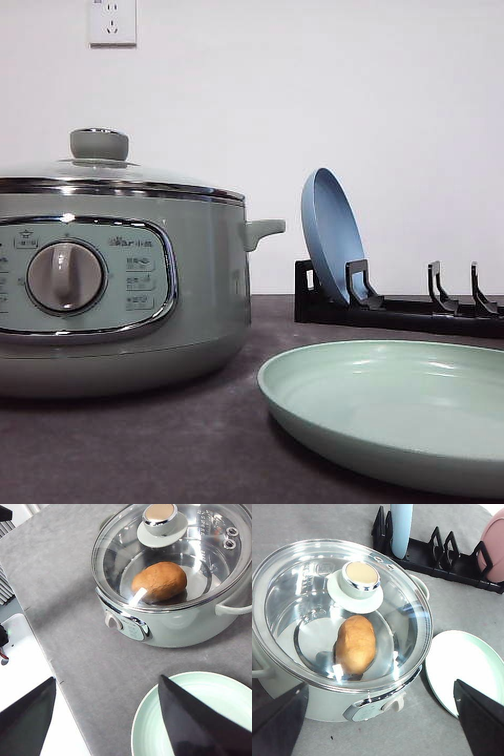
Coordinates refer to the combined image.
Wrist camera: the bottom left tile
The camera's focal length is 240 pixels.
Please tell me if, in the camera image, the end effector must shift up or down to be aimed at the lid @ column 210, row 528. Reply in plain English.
Should be up.
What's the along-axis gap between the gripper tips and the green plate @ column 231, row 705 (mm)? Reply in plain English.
186 mm along the approach axis.
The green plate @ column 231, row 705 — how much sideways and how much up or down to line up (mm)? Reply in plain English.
It needs 182 mm to the right and 165 mm down.
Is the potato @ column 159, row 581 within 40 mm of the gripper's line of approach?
nope
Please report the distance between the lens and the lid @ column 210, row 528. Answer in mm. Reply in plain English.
395 mm or so.
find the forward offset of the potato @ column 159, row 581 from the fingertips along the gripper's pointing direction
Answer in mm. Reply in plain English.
Looks like 283 mm.
